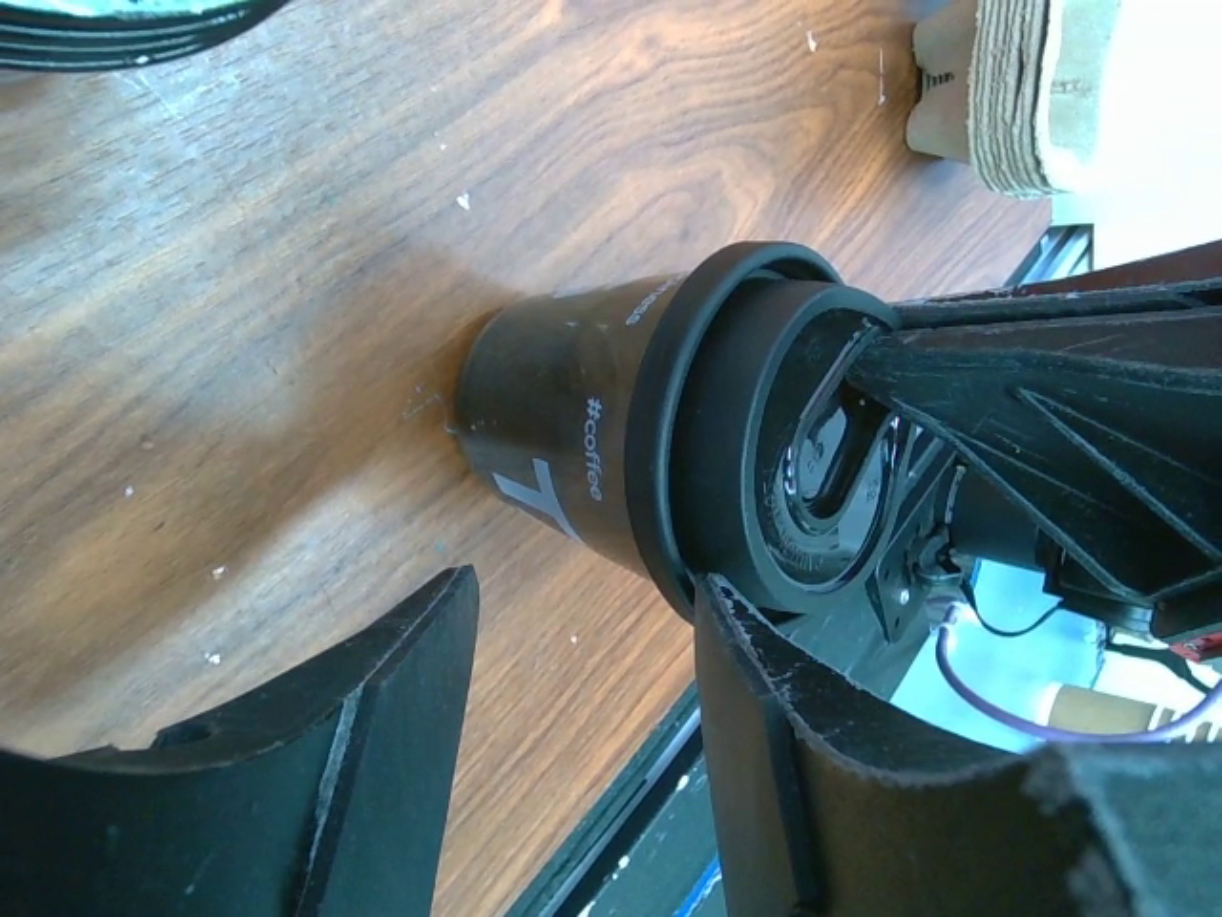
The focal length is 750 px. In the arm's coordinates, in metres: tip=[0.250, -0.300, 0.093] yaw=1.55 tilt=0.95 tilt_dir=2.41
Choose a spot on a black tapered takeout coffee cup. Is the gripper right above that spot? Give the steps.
Black tapered takeout coffee cup: at (575, 400)
Going straight down, the gripper lands at: (386, 510)
Gap right in the image ≈ 0.013 m
Gap up in the image ≈ 0.035 m
Image right, in the arm's axes = (cos(yaw), sin(yaw)) = (cos(1.55), sin(1.55)) = (0.021, 1.000)
Image up, in the arm's axes = (-sin(yaw), cos(yaw)) = (-1.000, 0.021)
Move = gap right × image right + gap up × image up = 0.013 × (0.021, 1.000) + 0.035 × (-1.000, 0.021) = (-0.035, 0.014) m
Target = tip + move = (0.250, -0.300) + (-0.035, 0.014) = (0.215, -0.286) m
Distance to move = √((-0.035)² + 0.014²) = 0.038 m
Lined up (within 0.02 m)? 0.038 ≥ 0.02, so no
